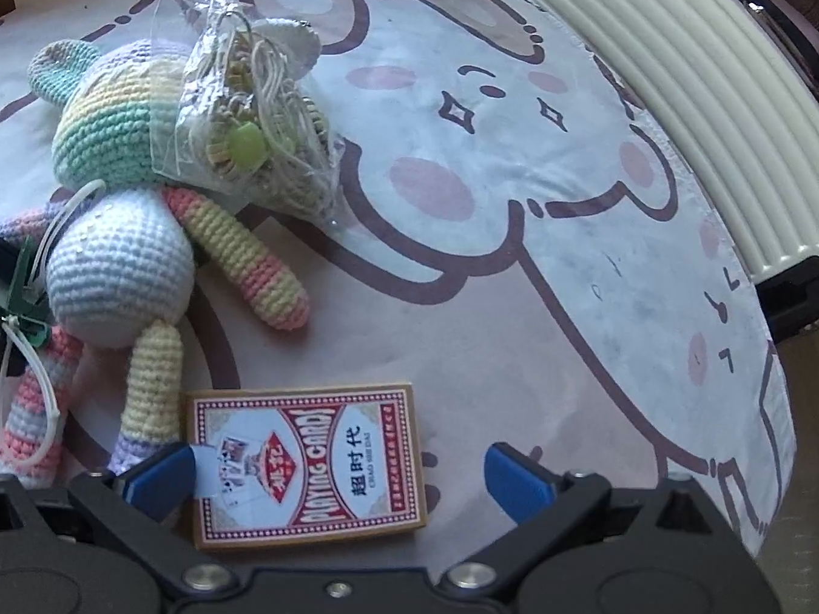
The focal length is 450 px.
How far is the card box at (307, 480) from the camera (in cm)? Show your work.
Physical size: about 5.7 cm
Opposite edges: (303, 389), (310, 542)
Size in the image = sqrt((310 - 303)^2 + (542 - 389)^2) = 153 px
Depth = focal length * physical size / size in the image = 450 * 5.7 / 153 = 16.8 cm
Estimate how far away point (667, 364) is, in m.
0.246
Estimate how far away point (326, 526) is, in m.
0.154
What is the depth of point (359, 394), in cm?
17.3
